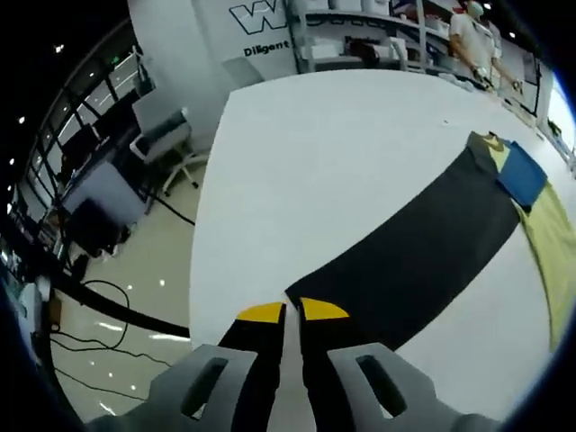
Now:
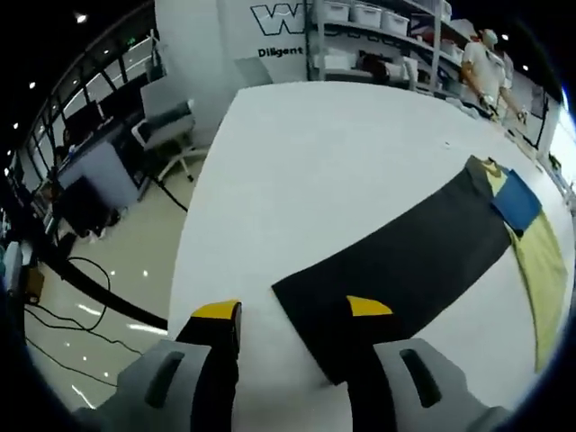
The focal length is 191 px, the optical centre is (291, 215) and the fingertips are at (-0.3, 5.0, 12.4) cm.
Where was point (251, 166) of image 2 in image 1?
[252, 171]
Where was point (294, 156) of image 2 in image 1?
[293, 154]
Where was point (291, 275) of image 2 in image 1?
[304, 277]
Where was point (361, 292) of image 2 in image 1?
[373, 288]
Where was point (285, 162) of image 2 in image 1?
[285, 162]
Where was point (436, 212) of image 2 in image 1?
[442, 197]
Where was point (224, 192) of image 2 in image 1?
[228, 200]
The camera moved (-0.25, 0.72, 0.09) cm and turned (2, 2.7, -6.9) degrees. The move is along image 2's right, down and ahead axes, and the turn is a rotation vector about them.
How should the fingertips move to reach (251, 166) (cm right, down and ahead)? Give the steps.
In image 1: (252, 171)
Lens distortion: small
Corrected for the turn = (252, 171) rotated by (-2, -2.7, 6.9) degrees = (248, 173)
Parallax in y = 173 − 166 = 7 px, too small to triangulate
Depth ≈ 24.7 cm
Right of the camera ≈ -5.4 cm
Down from the camera ≈ -6.5 cm
From the fingertips = (right, down, depth) − fingertips = (-5.4, -6.5, 24.7) − (-0.3, 5.0, 12.4) = (-5.1, -11.5, 12.3) cm
Between the fingers? no
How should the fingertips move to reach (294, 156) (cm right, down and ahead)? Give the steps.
In image 1: (293, 154)
Lens distortion: small
Corrected for the turn = (293, 154) rotated by (-2, -2.7, 6.9) degrees = (291, 161)
Parallax in y = 161 − 156 = 5 px, too small to triangulate
Depth ≈ 25.8 cm
Right of the camera ≈ 0.4 cm
Down from the camera ≈ -8.3 cm
From the fingertips = (right, down, depth) − fingertips = (0.4, -8.3, 25.8) − (-0.3, 5.0, 12.4) = (0.7, -13.3, 13.4) cm
Between the fingers? no
